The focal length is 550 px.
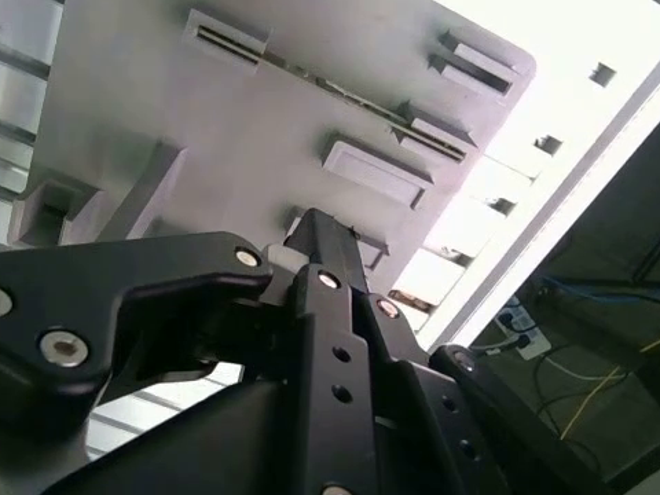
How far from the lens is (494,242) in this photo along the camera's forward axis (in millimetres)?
329

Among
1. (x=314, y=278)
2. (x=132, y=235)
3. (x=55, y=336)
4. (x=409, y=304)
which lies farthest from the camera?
(x=409, y=304)

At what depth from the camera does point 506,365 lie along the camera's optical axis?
57.17 inches

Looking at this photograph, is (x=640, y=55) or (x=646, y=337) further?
(x=646, y=337)

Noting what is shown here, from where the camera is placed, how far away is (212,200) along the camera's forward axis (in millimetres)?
300

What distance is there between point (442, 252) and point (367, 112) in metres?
0.101

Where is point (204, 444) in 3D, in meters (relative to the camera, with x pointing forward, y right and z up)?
(0.072, -0.017, -0.027)

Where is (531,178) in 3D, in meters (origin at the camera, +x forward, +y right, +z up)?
(0.311, 0.110, 0.038)

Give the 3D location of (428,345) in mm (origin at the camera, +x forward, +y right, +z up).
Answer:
(365, 65, -65)

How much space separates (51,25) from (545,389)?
1519 millimetres

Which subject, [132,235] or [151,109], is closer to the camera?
[132,235]

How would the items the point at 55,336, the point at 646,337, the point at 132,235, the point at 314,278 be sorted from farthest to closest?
1. the point at 646,337
2. the point at 132,235
3. the point at 314,278
4. the point at 55,336

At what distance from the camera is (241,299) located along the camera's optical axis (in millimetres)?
115

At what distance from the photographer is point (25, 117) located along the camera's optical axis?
0.924ft

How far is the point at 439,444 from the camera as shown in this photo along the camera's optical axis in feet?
0.279

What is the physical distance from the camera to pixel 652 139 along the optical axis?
115.0 centimetres

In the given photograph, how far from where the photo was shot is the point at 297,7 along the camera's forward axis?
0.836 ft

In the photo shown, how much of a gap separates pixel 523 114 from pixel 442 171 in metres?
0.049

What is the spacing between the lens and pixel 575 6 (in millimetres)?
267

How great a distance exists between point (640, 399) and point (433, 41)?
1565 mm

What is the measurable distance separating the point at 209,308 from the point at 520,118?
0.233 m

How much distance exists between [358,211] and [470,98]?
3.19 inches

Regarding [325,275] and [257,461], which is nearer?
[257,461]
